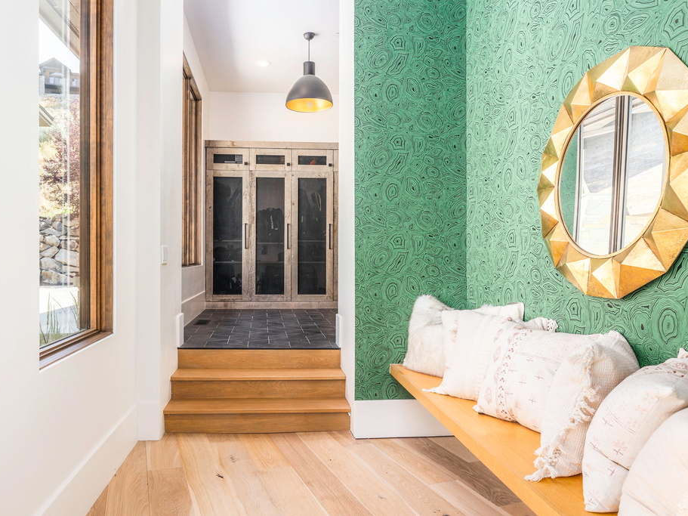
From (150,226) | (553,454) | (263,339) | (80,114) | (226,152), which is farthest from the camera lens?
(226,152)

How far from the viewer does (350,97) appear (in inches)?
102

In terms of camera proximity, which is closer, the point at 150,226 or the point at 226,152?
the point at 150,226

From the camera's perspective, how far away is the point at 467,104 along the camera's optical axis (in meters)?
2.55

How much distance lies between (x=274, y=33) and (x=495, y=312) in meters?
3.50

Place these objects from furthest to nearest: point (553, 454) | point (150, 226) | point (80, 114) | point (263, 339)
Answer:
1. point (263, 339)
2. point (150, 226)
3. point (80, 114)
4. point (553, 454)

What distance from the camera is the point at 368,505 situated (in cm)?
182

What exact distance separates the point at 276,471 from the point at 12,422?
1.15 m

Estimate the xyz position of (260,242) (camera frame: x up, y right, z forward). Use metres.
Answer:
(0.17, -0.96, 5.38)

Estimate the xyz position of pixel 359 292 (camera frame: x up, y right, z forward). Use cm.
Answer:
(-18, 8, 248)

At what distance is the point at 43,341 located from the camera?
162 cm

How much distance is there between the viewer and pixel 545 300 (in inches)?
74.2

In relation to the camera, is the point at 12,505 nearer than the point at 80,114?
Yes

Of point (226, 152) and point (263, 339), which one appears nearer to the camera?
point (263, 339)

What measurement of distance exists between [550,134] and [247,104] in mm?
4858

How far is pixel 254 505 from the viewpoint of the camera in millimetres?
1814

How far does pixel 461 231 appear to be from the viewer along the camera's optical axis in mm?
2572

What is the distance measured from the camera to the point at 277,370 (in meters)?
2.88

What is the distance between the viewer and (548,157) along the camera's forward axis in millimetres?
1819

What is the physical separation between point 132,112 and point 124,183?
0.39 meters

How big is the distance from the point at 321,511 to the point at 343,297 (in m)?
1.33

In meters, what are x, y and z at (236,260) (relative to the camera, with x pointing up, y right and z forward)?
(-0.03, -1.24, 5.37)

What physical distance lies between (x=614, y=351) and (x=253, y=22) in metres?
4.00
